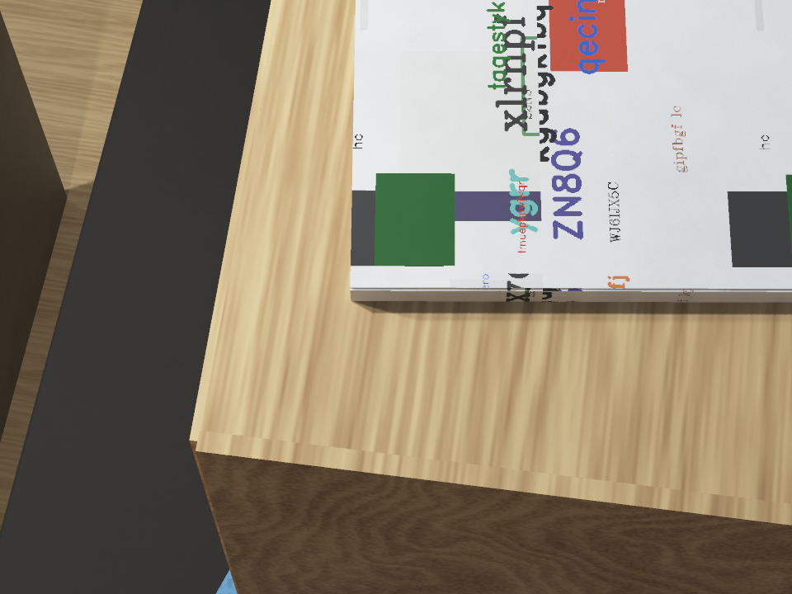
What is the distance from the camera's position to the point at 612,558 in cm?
89.3

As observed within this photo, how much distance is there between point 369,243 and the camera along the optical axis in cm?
85.9

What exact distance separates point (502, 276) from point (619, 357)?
0.060 meters

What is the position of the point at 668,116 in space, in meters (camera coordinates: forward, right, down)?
(0.882, 0.120, -0.079)

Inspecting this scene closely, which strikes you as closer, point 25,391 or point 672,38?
point 672,38

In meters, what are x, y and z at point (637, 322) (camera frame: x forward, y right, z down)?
(0.856, 0.103, 0.011)

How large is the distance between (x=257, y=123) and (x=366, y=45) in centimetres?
6.0

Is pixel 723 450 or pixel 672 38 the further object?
pixel 672 38

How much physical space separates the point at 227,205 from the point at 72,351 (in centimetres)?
14.0

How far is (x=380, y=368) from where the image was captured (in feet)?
2.785

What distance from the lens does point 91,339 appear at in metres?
1.273

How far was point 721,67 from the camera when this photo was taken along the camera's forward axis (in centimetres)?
89.2

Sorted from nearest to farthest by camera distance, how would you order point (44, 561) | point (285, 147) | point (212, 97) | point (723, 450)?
point (723, 450) → point (285, 147) → point (44, 561) → point (212, 97)

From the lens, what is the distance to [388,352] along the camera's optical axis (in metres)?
0.852

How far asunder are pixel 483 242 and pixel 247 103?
51.2 cm

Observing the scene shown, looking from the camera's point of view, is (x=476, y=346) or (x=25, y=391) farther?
(x=25, y=391)

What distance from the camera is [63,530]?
122.2 cm

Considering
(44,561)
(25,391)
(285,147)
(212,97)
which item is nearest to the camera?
(285,147)

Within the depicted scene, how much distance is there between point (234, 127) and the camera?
1.333 m

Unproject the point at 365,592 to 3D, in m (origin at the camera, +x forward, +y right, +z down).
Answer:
(1.003, -0.015, 0.148)

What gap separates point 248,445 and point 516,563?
158 millimetres

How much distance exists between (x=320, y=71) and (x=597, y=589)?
274 mm

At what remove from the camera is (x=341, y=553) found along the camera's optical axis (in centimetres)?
94.4
